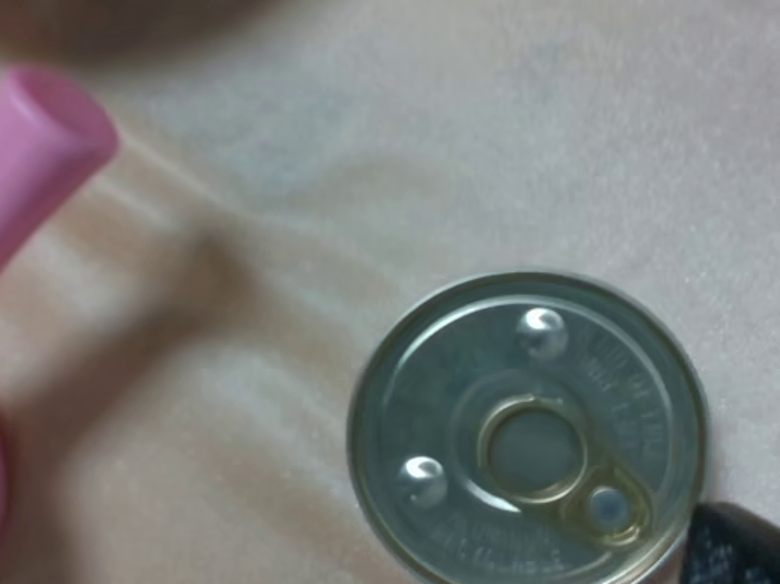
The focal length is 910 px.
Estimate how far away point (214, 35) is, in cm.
20.6
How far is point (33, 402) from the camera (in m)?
0.219
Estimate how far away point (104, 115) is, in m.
0.159
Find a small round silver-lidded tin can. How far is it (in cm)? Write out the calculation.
Position in the image: (527, 419)
Endpoints: (350, 443), (706, 443)
Span in pixels = 706 - 350 = 356 px
Real span: about 6.3 cm
Distance from the camera = focal length * real span / span in pixels = 910 * 6.3 / 356 = 16.1 cm
